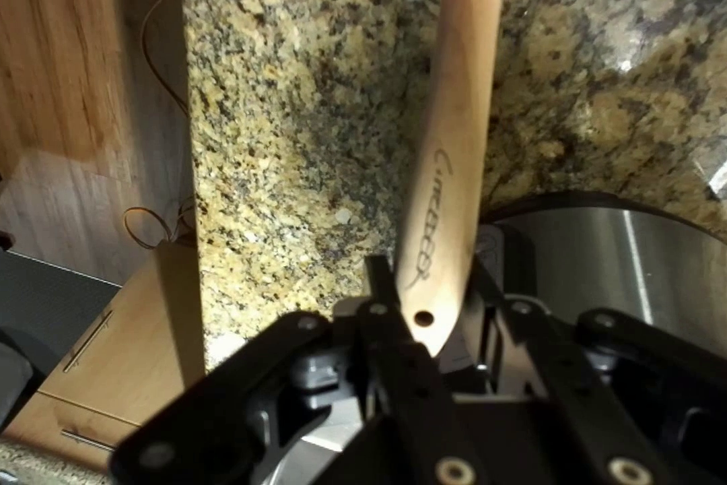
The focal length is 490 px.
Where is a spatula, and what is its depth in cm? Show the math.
Location: (451, 174)
Edge pixels: (415, 169), (482, 180)
Size in the image = √((482 - 415)² + (180 - 169)²) = 68 px
Real size ≈ 2.1 cm
Depth = focal length · real size / size in the image = 490 · 2.1 / 68 = 15.1 cm
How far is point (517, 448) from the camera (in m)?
0.084
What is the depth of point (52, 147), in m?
1.655
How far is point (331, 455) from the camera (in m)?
0.975
